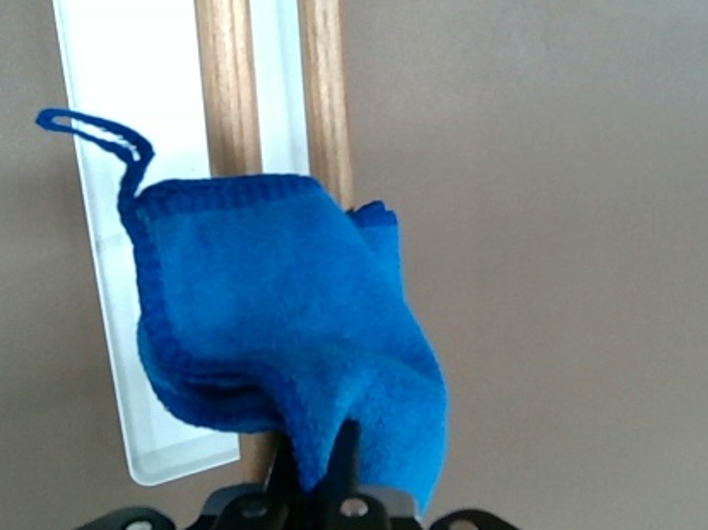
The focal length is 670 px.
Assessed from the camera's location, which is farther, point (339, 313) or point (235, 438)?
point (235, 438)

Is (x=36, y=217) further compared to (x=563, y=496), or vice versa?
(x=563, y=496)

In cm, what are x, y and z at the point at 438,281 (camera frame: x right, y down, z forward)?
(4.9, 0.9, 38.3)

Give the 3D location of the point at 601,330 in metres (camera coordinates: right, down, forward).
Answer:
(0.167, 0.044, 0.448)

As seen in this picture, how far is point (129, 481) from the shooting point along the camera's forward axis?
324 millimetres

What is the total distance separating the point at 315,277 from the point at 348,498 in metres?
0.066

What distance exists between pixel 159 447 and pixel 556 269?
25.8 cm

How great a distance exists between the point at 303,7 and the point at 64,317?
17.7 cm

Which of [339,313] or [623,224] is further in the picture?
[623,224]

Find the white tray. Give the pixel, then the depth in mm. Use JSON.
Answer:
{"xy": [142, 38], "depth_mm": 288}

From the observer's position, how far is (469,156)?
37.9cm

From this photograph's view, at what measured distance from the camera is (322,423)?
14.6 cm

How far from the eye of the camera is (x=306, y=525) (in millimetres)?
132

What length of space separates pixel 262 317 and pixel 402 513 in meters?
0.063

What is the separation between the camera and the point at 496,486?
429mm

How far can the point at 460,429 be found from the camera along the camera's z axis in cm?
40.9

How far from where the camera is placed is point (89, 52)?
28.1 centimetres

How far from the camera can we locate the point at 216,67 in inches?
7.08
